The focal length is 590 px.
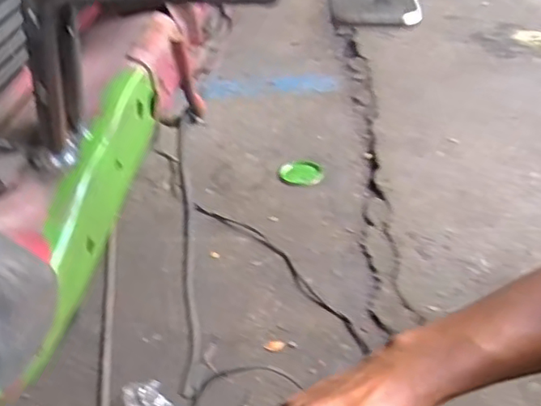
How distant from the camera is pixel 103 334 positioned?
1.007m

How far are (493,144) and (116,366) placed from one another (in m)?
0.992

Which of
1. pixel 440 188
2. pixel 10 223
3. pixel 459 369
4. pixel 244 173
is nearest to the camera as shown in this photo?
pixel 10 223

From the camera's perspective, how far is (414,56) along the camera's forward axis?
6.246ft

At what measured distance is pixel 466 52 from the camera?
6.369 ft

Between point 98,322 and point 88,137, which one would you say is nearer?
point 88,137

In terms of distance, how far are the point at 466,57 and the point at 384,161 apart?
0.676m

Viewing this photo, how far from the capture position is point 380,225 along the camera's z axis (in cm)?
121.9

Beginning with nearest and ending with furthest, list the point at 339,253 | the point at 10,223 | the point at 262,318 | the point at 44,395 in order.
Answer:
the point at 10,223
the point at 44,395
the point at 262,318
the point at 339,253

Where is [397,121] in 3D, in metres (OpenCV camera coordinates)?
(0.316, -0.203, 1.540)

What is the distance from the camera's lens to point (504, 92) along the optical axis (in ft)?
5.323

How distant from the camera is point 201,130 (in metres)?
1.693

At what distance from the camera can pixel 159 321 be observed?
105.7 centimetres

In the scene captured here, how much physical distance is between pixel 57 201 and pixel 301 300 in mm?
788

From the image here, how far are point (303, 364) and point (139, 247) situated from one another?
0.493 meters

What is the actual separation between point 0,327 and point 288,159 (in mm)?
1317

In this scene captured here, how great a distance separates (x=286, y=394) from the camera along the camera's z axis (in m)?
0.896

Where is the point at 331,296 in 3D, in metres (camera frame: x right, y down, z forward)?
(0.108, 0.169, 1.060)

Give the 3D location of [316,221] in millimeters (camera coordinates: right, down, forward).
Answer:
(95, 42, 1278)

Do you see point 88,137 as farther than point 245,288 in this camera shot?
No

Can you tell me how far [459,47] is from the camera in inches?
77.92

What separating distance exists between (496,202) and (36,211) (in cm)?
112.2

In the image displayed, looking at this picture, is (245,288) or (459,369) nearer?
(459,369)
